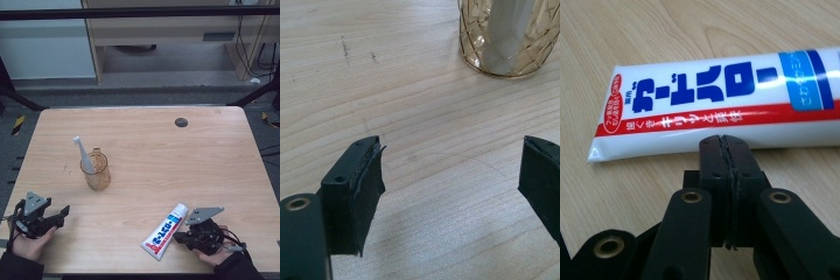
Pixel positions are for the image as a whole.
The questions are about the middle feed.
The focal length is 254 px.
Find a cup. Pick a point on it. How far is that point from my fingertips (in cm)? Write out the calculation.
Where the fingertips would meet: at (446, 157), depth ~ 11.4 cm
Cup: at (517, 35), depth ~ 16.4 cm
Ahead = object depth - fingertip depth = 16.4 - 11.4 = 5.0 cm
Right of the fingertips ~ 5.1 cm
Down from the fingertips ~ -7.6 cm
Distance = sqrt(ahead**2 + right**2 + down**2) = sqrt(5.0**2 + 5.1**2 + (-7.6)**2) = 10.4 cm
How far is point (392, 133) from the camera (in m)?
0.164
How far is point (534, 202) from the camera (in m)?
0.092
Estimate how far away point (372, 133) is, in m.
0.164
